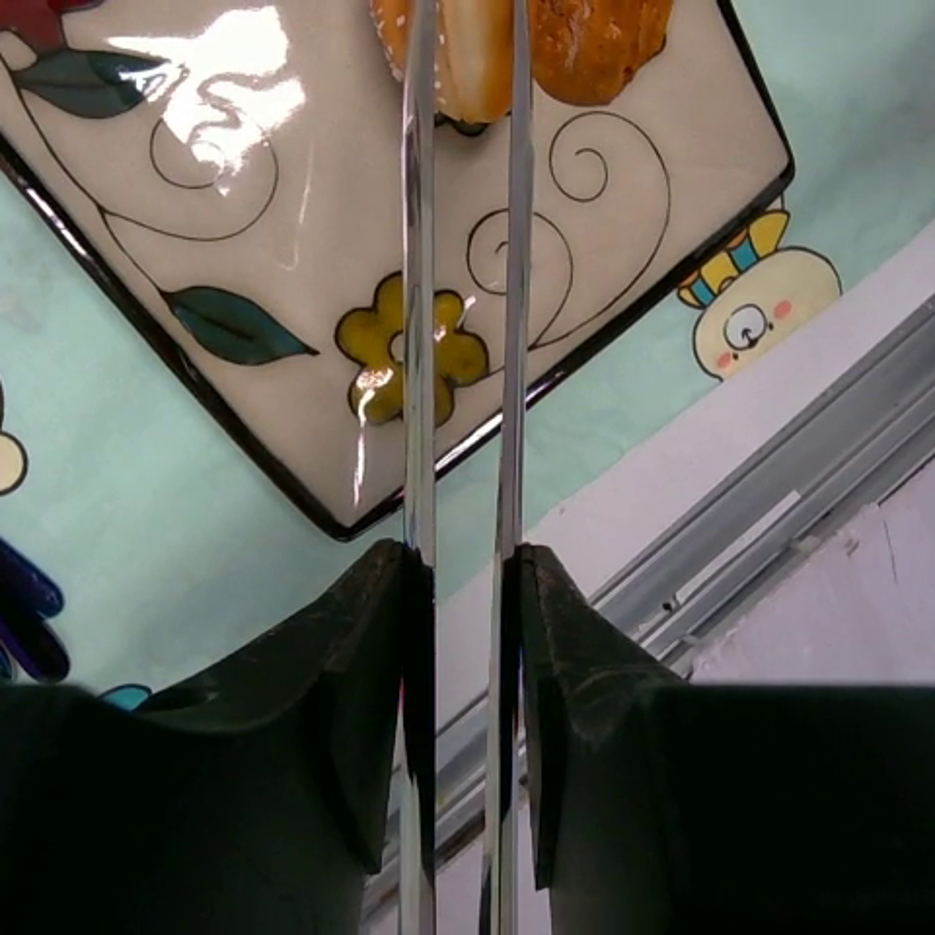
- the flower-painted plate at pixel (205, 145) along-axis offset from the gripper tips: 4.8 inches
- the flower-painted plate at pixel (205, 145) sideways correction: left by 3.0 inches
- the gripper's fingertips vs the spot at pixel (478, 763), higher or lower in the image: higher
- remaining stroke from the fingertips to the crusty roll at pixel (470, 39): 5.0 inches
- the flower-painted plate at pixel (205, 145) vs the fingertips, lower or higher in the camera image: higher
